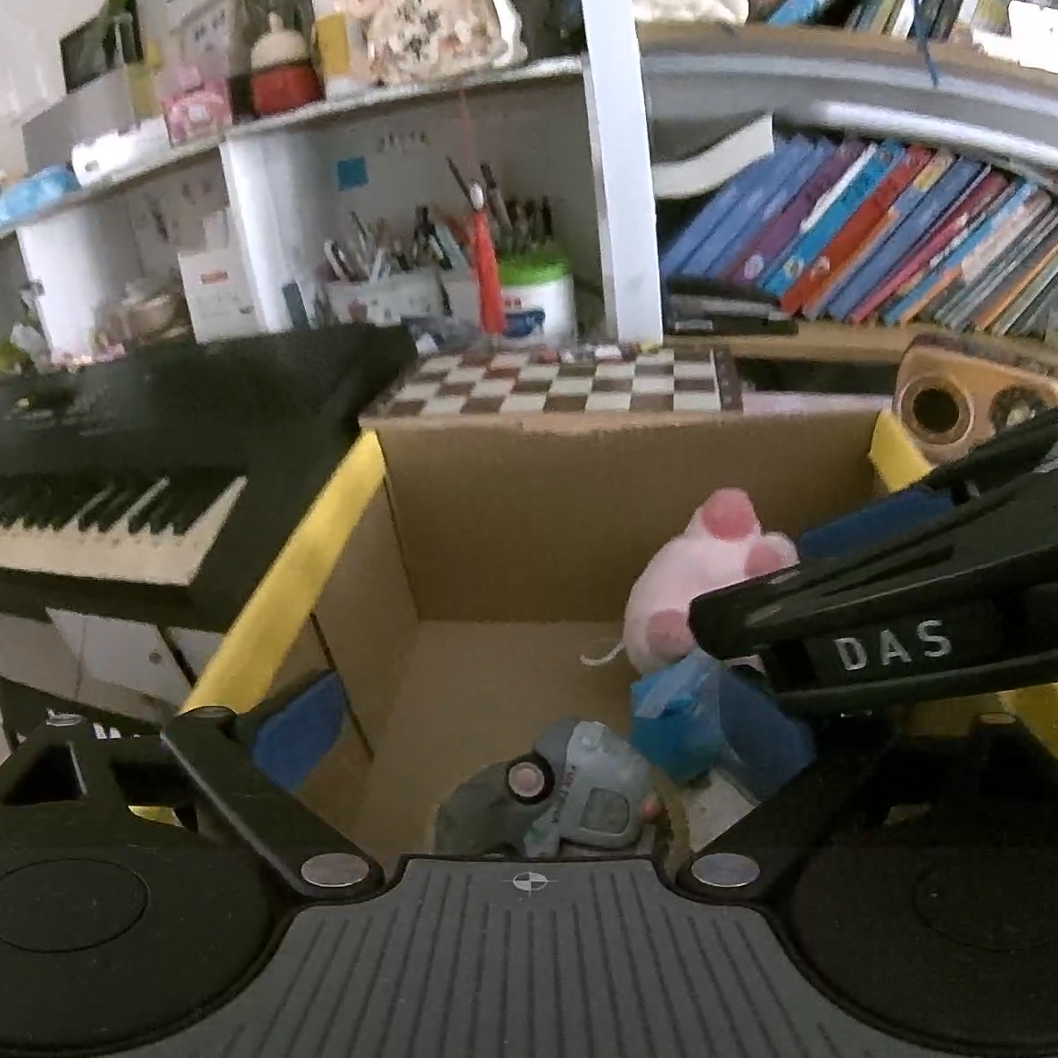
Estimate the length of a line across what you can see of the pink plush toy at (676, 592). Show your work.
Real size: about 7.5 cm
Opposite edges: (623, 638), (759, 523)
Apparent size = sqrt((759 - 623)^2 + (638 - 523)^2) = 178 px
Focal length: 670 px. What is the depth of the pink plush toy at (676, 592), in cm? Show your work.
Depth = focal length * real size / apparent size = 670 * 7.5 / 178 = 28.2 cm
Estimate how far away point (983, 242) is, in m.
0.515
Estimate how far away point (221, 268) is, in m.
0.691
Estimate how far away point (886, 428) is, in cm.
25.4
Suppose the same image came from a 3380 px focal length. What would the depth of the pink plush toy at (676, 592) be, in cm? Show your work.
Depth = focal length * real size / apparent size = 3380 * 7.5 / 178 = 142.4 cm
